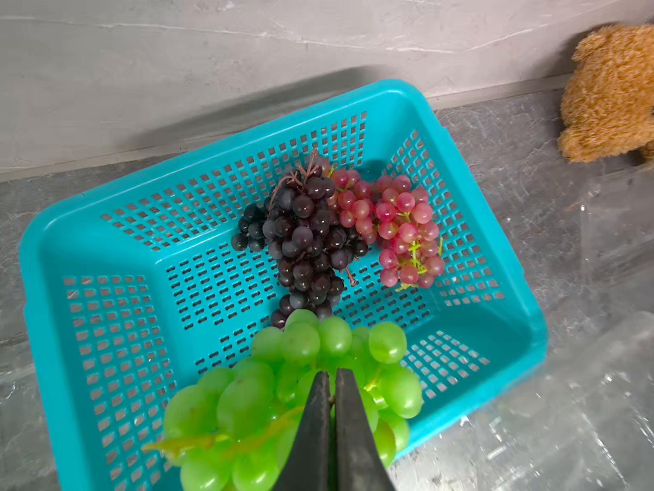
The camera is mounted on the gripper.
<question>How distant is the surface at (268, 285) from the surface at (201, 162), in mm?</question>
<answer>140</answer>
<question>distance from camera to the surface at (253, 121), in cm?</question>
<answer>34.6</answer>
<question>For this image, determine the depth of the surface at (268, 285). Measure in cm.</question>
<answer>30.9</answer>
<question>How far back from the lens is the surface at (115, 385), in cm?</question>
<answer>22.9</answer>
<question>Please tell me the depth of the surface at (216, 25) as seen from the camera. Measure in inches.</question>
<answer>9.4</answer>
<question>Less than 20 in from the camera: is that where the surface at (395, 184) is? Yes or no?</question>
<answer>Yes</answer>
